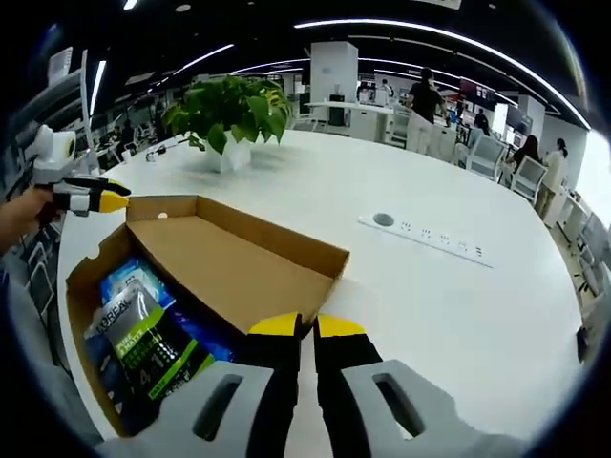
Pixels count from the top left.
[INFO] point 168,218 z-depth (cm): 28.5
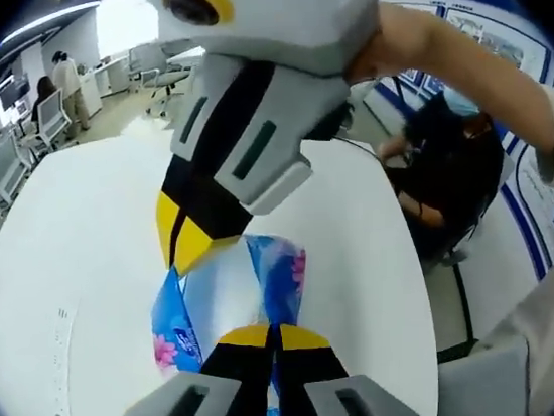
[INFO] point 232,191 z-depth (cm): 8.2
